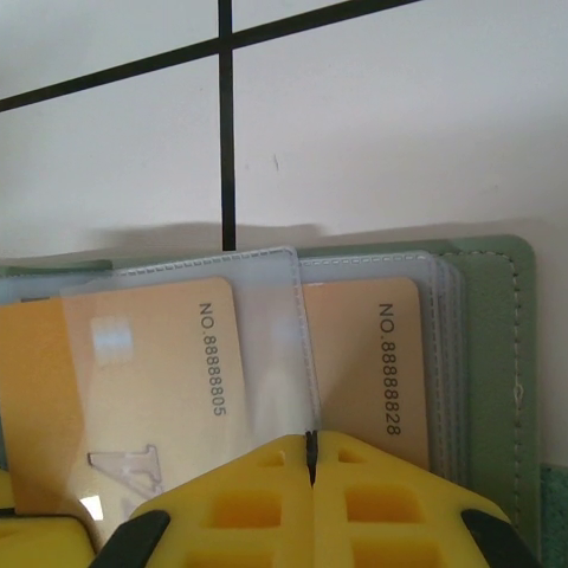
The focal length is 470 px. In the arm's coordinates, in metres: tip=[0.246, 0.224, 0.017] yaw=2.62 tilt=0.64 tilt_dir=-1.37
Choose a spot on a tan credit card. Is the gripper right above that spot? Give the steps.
Tan credit card: pixel (366, 326)
Where the gripper would land: (334, 445)
Offset right in the picture ~ 0.011 m
Offset up in the picture ~ 0.027 m
Picture right, in the arm's axes = (cos(yaw), sin(yaw)) = (cos(2.62), sin(2.62)) = (-0.867, 0.498)
Picture up, in the arm's axes = (-sin(yaw), cos(yaw)) = (-0.498, -0.867)
Move = offset right * picture right + offset up * picture up = 0.011 * (-0.867, 0.498) + 0.027 * (-0.498, -0.867) = (-0.023, -0.018) m
Target = tip + move = (0.246, 0.224) + (-0.023, -0.018) = (0.223, 0.206) m
Distance to move = sqrt((-0.023)**2 + (-0.018)**2) = 0.029 m
Lined up (within 0.02 m)? 0.029 >= 0.02, so no
